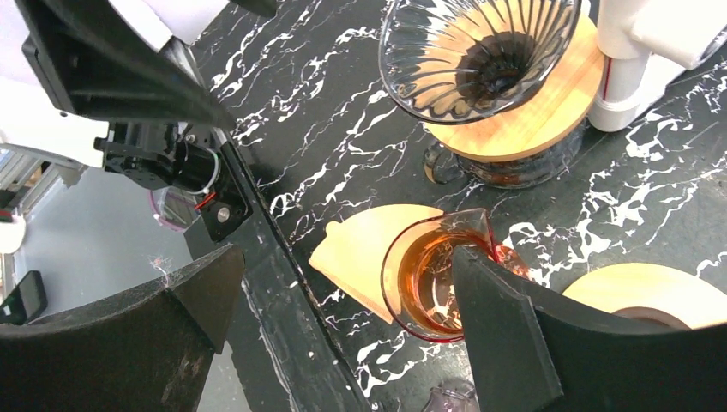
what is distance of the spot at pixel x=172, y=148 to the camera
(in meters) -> About 0.420m
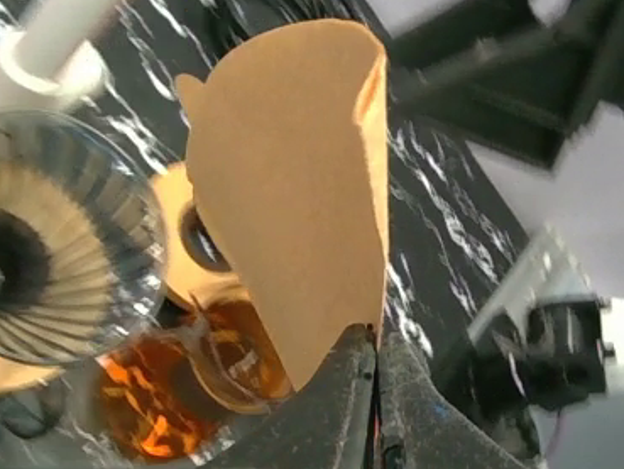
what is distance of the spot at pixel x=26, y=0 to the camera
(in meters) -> About 0.567m
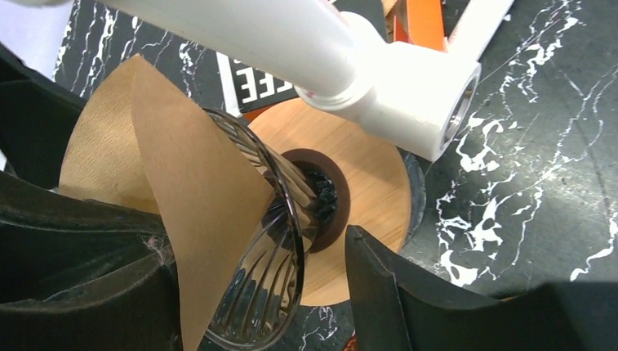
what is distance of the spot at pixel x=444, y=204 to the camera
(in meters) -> About 0.270m
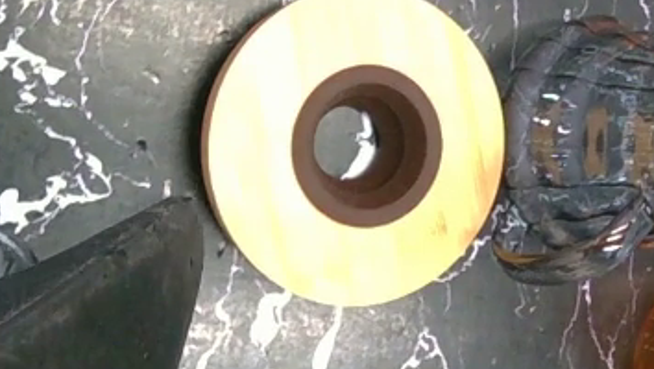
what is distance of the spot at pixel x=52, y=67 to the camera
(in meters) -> About 0.282m
